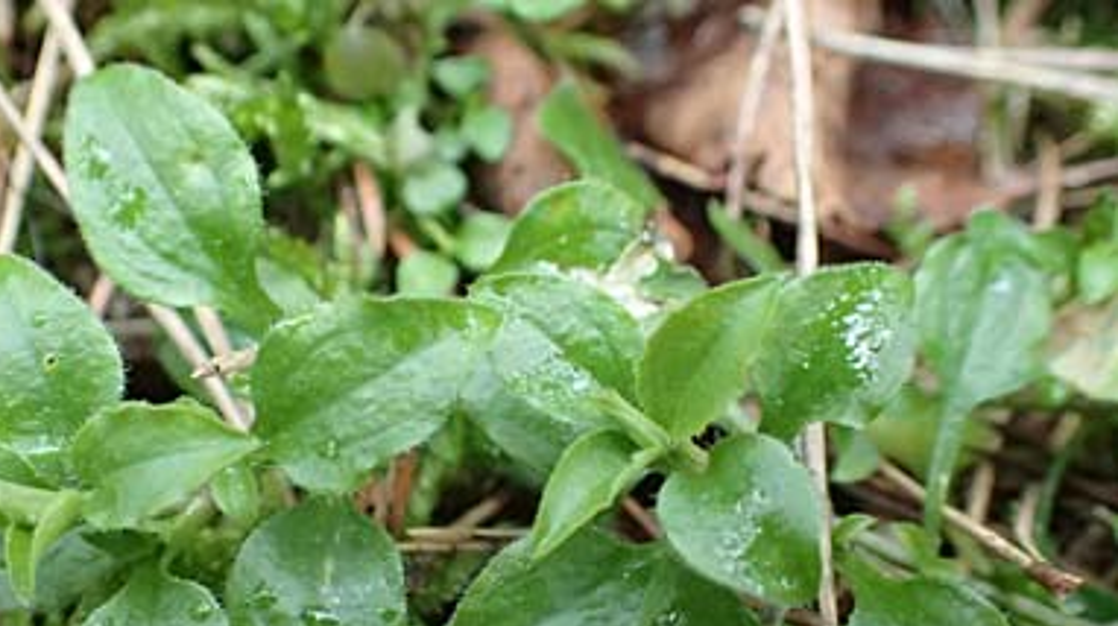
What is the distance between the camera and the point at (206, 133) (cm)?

17.4 cm

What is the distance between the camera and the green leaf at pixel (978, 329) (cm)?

19.6 cm

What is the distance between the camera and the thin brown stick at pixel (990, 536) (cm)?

19.3 cm

